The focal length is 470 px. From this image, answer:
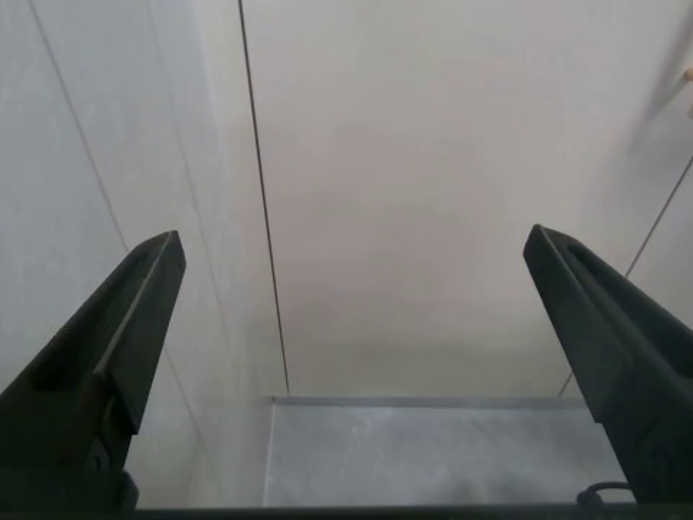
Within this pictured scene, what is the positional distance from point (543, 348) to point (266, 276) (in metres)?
0.385

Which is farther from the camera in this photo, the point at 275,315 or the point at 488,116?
the point at 275,315

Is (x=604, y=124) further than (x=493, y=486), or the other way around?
(x=493, y=486)

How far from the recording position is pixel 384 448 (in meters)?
0.669

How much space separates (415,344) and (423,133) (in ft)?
0.989

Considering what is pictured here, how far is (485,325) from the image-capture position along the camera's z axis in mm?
618

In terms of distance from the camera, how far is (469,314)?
606 millimetres

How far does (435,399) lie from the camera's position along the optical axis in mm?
727

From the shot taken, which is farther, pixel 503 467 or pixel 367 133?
pixel 503 467

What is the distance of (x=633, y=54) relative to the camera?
1.340ft

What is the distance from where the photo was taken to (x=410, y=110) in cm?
44.1

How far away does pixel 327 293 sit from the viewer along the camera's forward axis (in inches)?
23.17

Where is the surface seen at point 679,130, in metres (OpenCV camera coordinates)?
(0.309, -0.120, 0.451)

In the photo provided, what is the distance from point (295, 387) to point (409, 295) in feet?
0.860

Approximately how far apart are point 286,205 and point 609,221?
0.347 meters

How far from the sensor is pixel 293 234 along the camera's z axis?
1.746ft

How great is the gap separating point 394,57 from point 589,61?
6.57 inches

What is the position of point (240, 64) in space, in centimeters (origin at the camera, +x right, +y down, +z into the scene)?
(-9.4, -17.2, 41.0)

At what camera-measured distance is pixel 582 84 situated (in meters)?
0.425

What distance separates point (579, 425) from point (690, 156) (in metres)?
0.430

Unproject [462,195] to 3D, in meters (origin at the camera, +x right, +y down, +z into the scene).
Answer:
(0.121, -0.067, 0.498)
